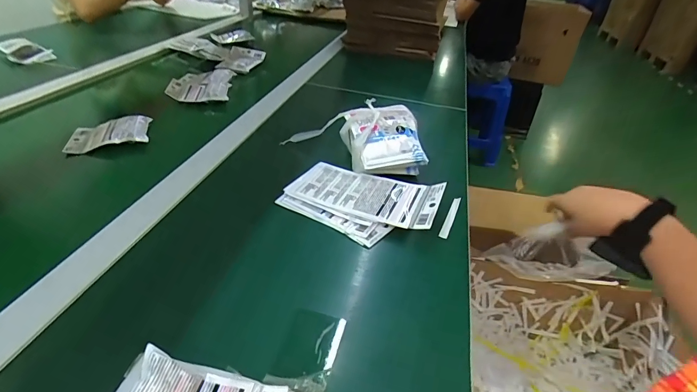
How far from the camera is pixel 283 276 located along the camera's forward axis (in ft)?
2.046

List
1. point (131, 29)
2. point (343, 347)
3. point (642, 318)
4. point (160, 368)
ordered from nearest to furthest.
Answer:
point (160, 368)
point (343, 347)
point (642, 318)
point (131, 29)

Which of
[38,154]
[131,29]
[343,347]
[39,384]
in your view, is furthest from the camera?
[38,154]

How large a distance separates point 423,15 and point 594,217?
80.8 cm

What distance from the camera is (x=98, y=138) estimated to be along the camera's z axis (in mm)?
636

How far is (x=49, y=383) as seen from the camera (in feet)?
1.809

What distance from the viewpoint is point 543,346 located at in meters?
1.034

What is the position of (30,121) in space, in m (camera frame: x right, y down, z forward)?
(-1.241, -0.292, 1.459)

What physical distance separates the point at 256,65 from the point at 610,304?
1.095 metres

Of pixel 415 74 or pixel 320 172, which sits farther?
pixel 415 74

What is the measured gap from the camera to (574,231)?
549mm

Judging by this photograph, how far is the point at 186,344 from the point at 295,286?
203mm

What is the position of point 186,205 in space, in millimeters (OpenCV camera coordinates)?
(-258, 16, 598)

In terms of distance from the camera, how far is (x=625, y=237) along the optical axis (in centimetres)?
44.1

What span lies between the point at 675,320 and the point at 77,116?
1932 mm

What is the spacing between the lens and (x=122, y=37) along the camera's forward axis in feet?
4.314

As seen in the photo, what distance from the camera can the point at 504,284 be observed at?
3.108 ft

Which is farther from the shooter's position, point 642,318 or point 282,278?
point 642,318

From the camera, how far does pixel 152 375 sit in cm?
28.4

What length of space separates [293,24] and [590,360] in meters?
1.590

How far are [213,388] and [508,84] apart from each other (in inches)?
82.38

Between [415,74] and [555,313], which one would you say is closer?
[555,313]

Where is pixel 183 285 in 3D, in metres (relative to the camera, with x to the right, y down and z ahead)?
(-0.274, 0.148, 0.621)
